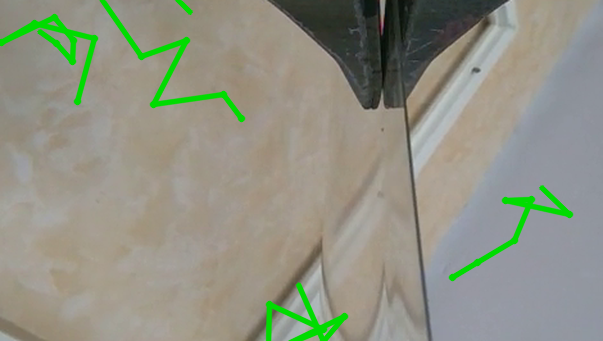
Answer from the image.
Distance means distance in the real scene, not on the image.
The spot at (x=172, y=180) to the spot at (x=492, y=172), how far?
Straight-line distance, the spot at (x=172, y=180) to the spot at (x=492, y=172): 418 mm.
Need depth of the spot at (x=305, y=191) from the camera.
The distance between the camera and the spot at (x=305, y=191) comes out to 387 mm.
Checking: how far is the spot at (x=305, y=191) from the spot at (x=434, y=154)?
The straight-line distance between the spot at (x=305, y=191) and the spot at (x=434, y=154) is 167 mm.
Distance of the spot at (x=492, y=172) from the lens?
The spot at (x=492, y=172) is at a depth of 612 mm.
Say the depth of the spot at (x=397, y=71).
The spot at (x=397, y=71) appears at a camera distance of 113 mm.
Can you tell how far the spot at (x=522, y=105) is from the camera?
Relative to the camera, the spot at (x=522, y=105) sits at a depth of 621 mm.
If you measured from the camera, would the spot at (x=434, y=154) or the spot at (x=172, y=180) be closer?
Looking at the spot at (x=434, y=154) and the spot at (x=172, y=180), the camera sits closer to the spot at (x=172, y=180).
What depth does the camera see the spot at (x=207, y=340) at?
Looking through the camera, the spot at (x=207, y=340) is about 359 mm away.
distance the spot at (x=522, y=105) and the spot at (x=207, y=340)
The real-world distance between the spot at (x=522, y=105) and the spot at (x=207, y=340) is approximately 449 mm.
